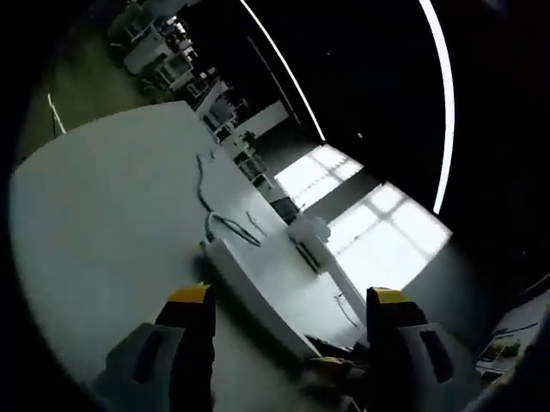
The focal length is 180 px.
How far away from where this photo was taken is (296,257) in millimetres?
900

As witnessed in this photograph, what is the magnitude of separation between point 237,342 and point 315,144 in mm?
5469

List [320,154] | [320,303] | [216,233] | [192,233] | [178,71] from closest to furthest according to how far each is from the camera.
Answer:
[192,233]
[216,233]
[320,303]
[178,71]
[320,154]

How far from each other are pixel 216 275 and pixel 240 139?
10.842 feet

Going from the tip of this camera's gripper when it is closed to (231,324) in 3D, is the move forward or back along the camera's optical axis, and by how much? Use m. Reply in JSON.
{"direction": "forward", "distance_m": 0.045}

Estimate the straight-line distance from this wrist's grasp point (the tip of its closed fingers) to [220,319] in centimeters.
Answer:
11.0

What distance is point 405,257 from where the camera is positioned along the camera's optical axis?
7.432 ft

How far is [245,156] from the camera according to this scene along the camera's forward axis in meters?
3.296

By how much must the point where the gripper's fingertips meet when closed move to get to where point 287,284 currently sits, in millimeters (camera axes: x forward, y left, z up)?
(338, 0, -167)

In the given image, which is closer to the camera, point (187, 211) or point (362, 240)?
point (187, 211)

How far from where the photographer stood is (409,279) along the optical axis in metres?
2.044

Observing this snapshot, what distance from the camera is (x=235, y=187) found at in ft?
2.200

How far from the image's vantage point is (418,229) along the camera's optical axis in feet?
7.783

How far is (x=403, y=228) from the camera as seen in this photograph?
8.340 feet

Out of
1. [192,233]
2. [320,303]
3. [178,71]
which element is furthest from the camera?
[178,71]

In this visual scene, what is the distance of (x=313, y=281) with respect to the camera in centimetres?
85.5

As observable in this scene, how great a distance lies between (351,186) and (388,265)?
1805 mm

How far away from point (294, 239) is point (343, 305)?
2.195ft

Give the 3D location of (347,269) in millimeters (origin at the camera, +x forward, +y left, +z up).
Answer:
(2641, -946, -1015)

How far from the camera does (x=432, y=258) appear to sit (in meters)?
1.996

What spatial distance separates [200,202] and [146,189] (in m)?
0.140

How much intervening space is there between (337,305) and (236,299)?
1.015 meters

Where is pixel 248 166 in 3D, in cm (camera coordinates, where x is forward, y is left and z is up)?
(324.6, 73.4, 73.3)

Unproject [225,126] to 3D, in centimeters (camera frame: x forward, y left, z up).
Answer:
(285.0, 111.3, 140.2)

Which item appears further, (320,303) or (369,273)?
(369,273)

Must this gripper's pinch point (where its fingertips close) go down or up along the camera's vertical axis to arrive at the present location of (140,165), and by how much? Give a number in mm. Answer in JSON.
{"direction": "up", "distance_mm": 106}

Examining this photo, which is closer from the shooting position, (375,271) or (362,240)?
(375,271)
